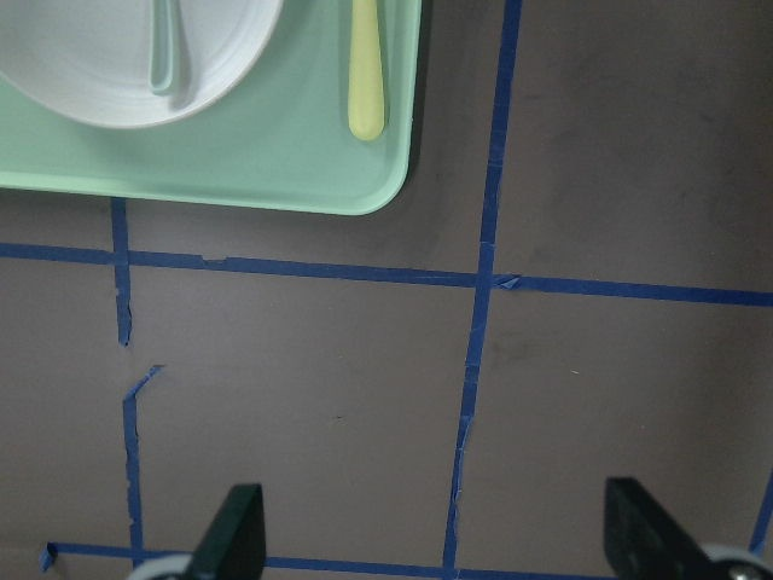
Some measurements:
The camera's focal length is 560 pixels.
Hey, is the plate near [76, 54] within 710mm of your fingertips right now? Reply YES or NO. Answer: YES
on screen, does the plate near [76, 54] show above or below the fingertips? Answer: above
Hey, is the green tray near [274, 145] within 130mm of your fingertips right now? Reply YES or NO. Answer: NO
